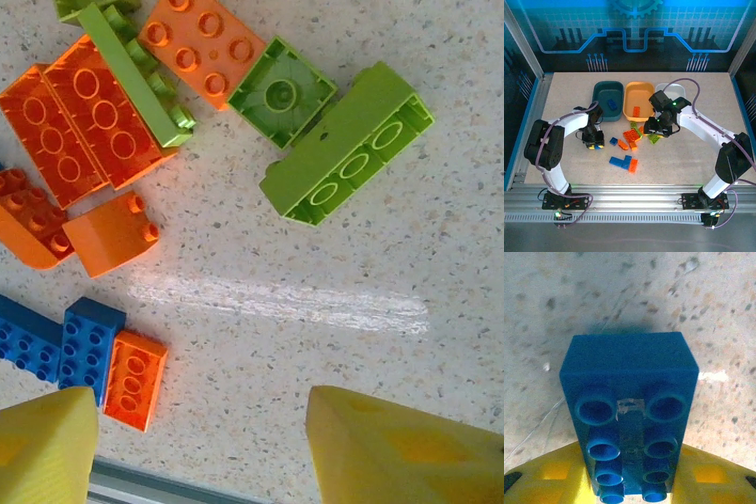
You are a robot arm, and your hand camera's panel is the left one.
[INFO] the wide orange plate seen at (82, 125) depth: 7.7 in
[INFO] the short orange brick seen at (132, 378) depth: 10.1 in
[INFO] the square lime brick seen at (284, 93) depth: 6.5 in
